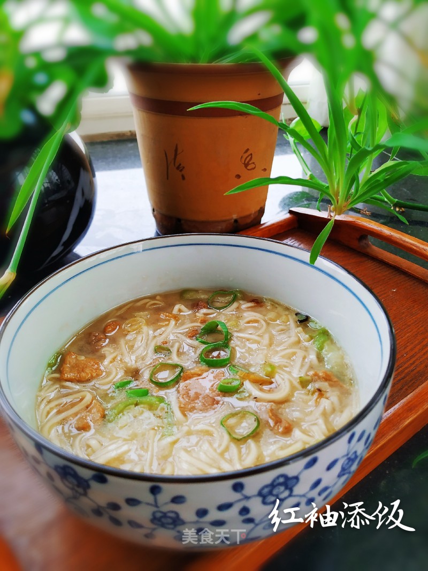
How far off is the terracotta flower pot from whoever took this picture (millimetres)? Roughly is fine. about 465 mm
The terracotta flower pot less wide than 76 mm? no
